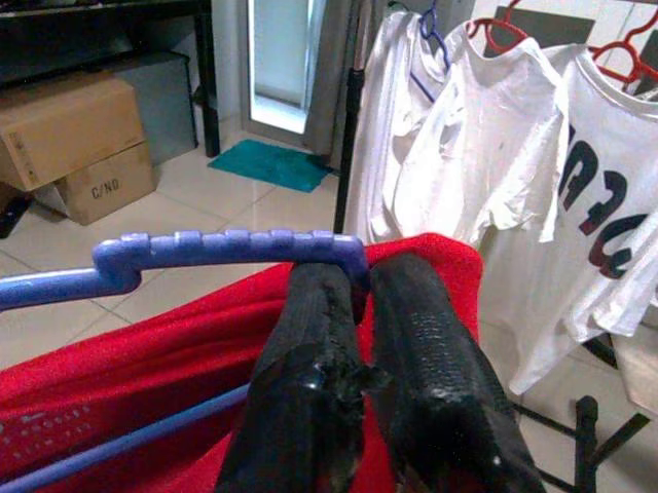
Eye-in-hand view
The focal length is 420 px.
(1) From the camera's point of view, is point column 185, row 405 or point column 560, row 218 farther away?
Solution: Point column 560, row 218
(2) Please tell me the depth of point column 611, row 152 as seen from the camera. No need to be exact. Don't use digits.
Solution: Five hundred seventy-one millimetres
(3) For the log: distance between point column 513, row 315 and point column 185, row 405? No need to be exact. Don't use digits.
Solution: Seven hundred thirty-four millimetres
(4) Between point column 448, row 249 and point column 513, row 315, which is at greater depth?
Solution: Point column 513, row 315
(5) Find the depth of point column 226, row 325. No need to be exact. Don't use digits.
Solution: One hundred twenty-nine millimetres
